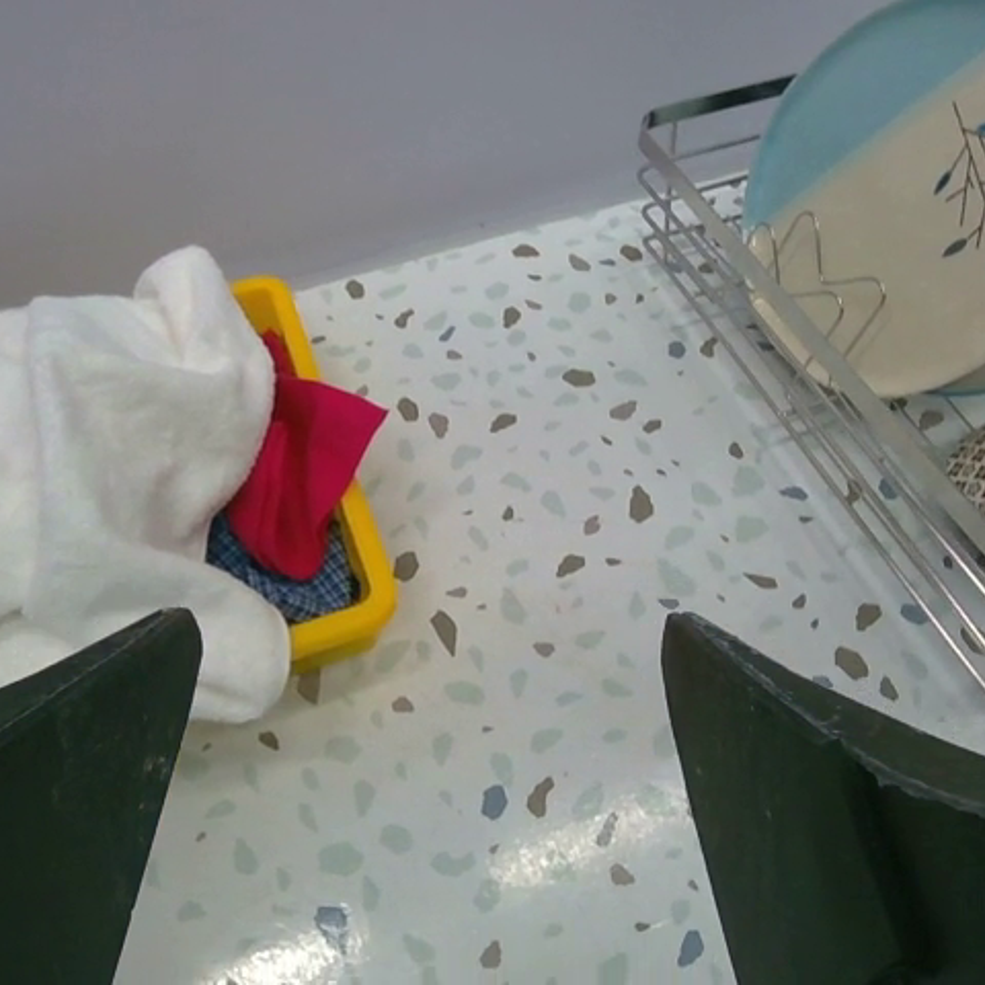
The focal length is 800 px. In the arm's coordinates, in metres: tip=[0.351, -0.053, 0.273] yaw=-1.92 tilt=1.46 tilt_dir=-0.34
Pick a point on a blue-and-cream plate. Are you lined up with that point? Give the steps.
Blue-and-cream plate: pixel (940, 142)
Spot straight below the gripper: (476, 884)
Gap right in the picture ≈ 0.249 m
Gap up in the picture ≈ 0.321 m
Picture right, in the arm's axes = (cos(yaw), sin(yaw)) = (cos(-1.92), sin(-1.92)) = (-0.342, -0.940)
Picture up, in the arm's axes = (-sin(yaw), cos(yaw)) = (0.940, -0.342)
Move = gap right × picture right + gap up × picture up = 0.249 × (-0.342, -0.940) + 0.321 × (0.940, -0.342) = (0.217, -0.344) m
New position = tip + move = (0.351, -0.053) + (0.217, -0.344) = (0.568, -0.397) m
Length of the move = √(0.217² + (-0.344)²) = 0.407 m
Lined up (within 0.02 m)? 0.407 ≥ 0.02, so no
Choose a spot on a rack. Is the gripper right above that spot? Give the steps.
Rack: pixel (949, 565)
Spot straight below the gripper: (476, 884)
Gap right in the picture ≈ 0.265 m
Gap up in the picture ≈ 0.158 m
Picture right, in the arm's axes = (cos(yaw), sin(yaw)) = (cos(-1.92), sin(-1.92)) = (-0.342, -0.940)
Picture up, in the arm's axes = (-sin(yaw), cos(yaw)) = (0.940, -0.342)
Move = gap right × picture right + gap up × picture up = 0.265 × (-0.342, -0.940) + 0.158 × (0.940, -0.342) = (0.058, -0.303) m
New position = tip + move = (0.351, -0.053) + (0.058, -0.303) = (0.409, -0.356) m
Length of the move = √(0.058² + (-0.303)²) = 0.309 m
Lined up (within 0.02 m)? 0.309 ≥ 0.02, so no
